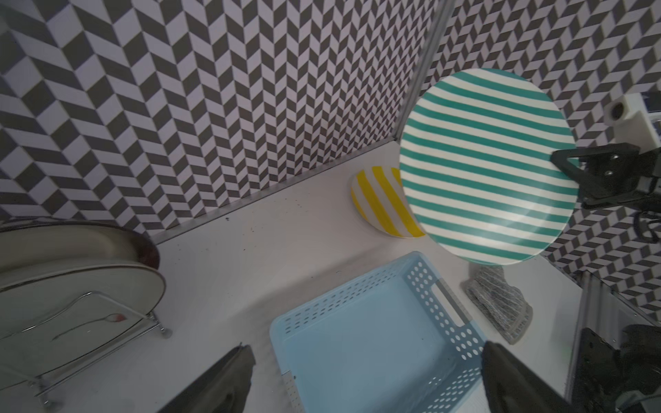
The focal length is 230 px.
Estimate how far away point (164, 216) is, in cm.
43.1
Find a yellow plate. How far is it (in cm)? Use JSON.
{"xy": [378, 200], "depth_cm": 64.2}
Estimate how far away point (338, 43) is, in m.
0.473
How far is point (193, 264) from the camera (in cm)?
42.8
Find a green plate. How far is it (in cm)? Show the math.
Position in the image: (487, 165)
Endpoints: (481, 69), (494, 264)
Span in pixels = sqrt((494 - 481)**2 + (264 - 69)**2) = 195 px
Real span ~ 24.9 cm
Distance from the camera = focal length * real span / span in pixels = 230 * 24.9 / 195 = 29.4 cm
